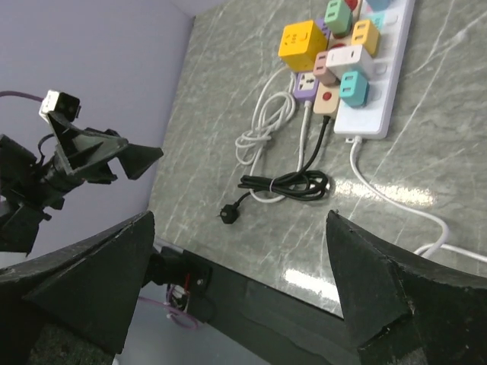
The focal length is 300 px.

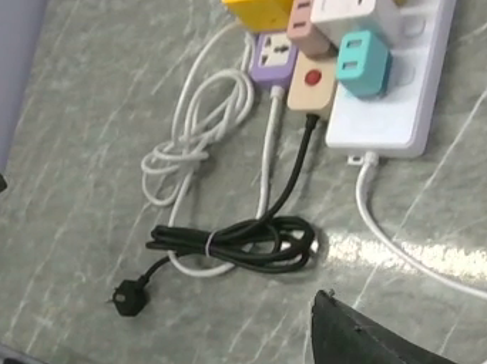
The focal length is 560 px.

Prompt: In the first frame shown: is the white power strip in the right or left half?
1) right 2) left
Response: 1) right

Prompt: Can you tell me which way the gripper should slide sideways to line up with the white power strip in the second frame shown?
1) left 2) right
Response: 2) right

